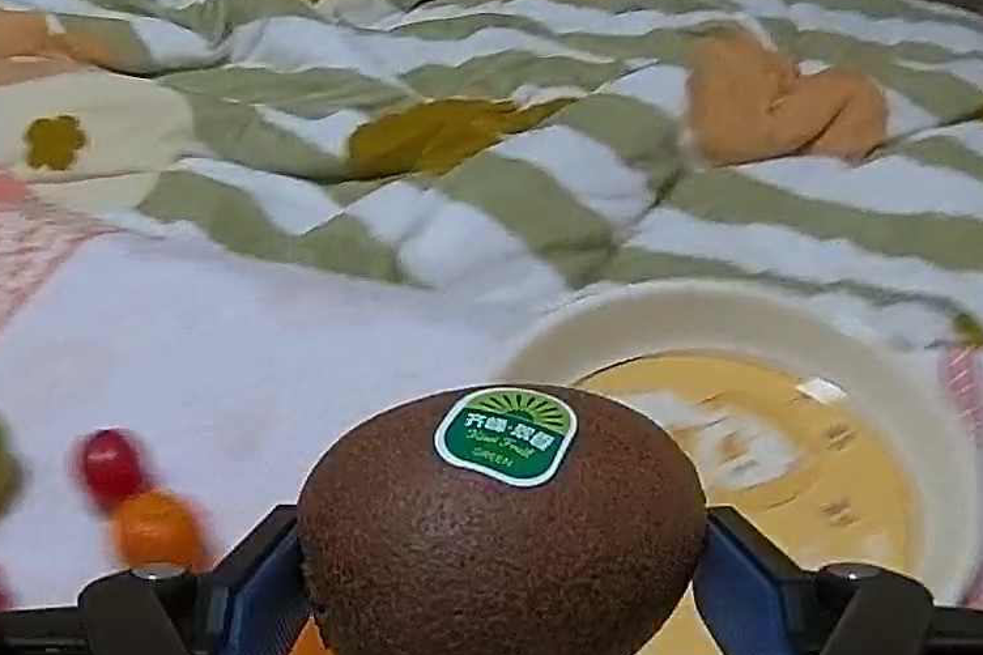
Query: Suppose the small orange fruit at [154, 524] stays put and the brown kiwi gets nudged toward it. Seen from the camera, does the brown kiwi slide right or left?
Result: left
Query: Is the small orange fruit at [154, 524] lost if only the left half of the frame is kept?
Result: no
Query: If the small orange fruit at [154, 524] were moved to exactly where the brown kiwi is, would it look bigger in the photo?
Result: yes
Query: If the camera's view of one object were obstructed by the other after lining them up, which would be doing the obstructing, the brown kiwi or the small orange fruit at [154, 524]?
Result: the brown kiwi
